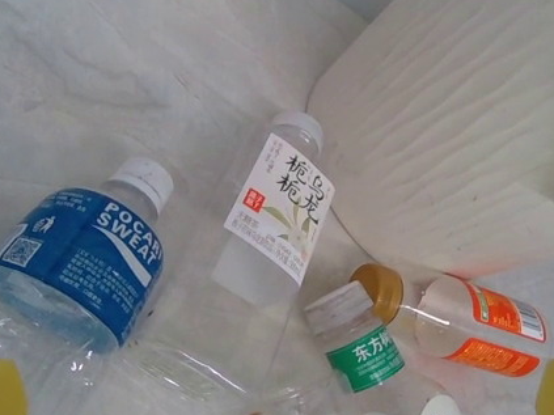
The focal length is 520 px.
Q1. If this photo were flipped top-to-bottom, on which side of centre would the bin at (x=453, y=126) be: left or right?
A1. right

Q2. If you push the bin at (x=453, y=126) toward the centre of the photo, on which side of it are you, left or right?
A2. right

